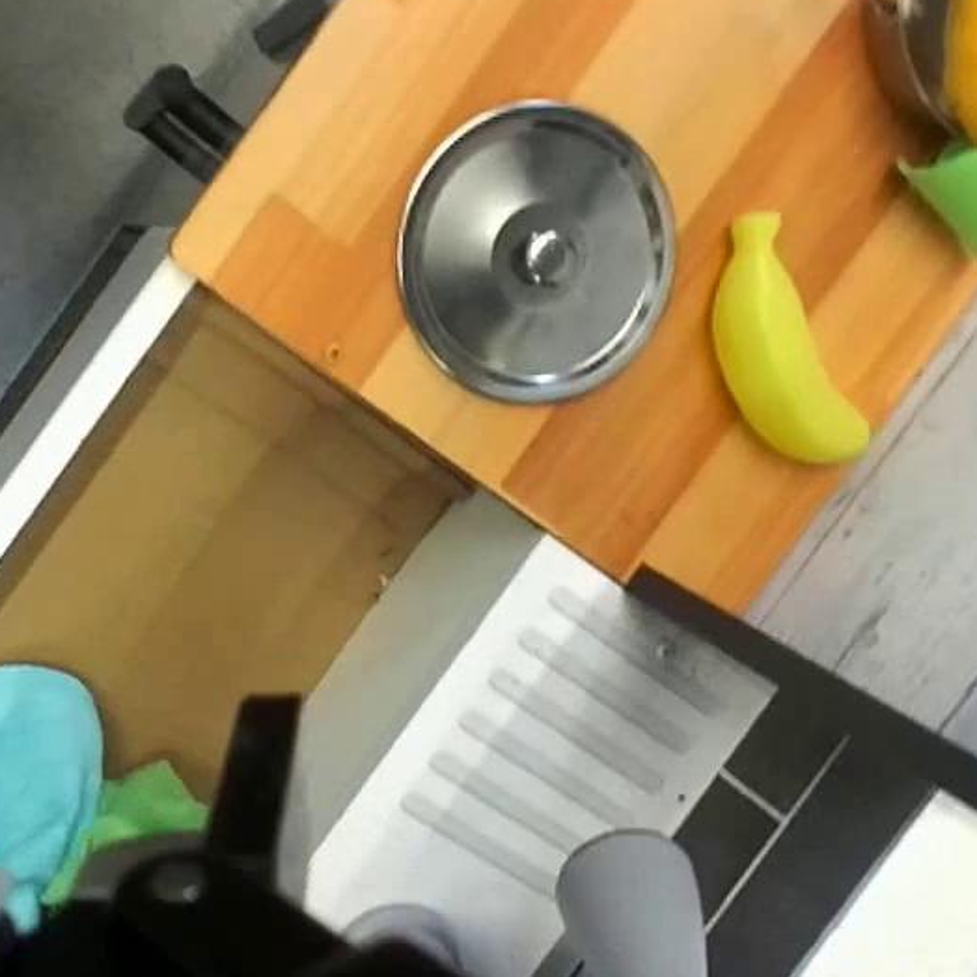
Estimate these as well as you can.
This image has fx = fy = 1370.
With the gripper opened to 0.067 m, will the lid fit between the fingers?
No.
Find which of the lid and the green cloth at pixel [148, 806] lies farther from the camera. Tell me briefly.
The green cloth.
